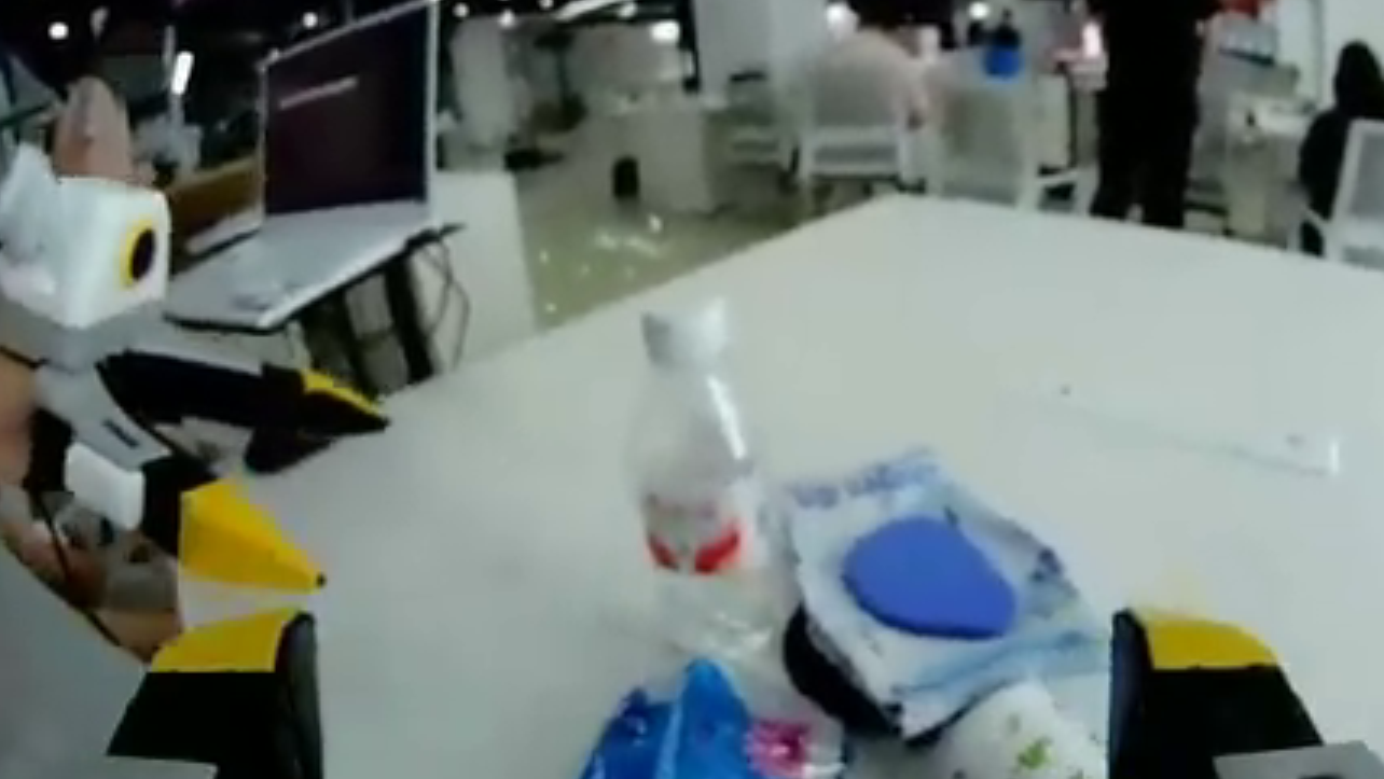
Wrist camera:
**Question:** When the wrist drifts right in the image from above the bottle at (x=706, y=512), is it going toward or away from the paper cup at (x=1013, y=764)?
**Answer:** toward

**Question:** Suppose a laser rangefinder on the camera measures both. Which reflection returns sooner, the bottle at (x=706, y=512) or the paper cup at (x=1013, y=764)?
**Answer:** the paper cup

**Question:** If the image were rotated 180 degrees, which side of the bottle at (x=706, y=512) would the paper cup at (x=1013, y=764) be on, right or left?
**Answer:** left

